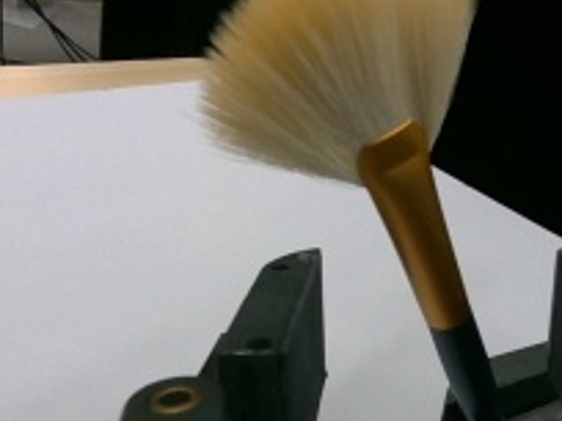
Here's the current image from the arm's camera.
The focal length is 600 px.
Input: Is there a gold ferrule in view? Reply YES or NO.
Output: YES
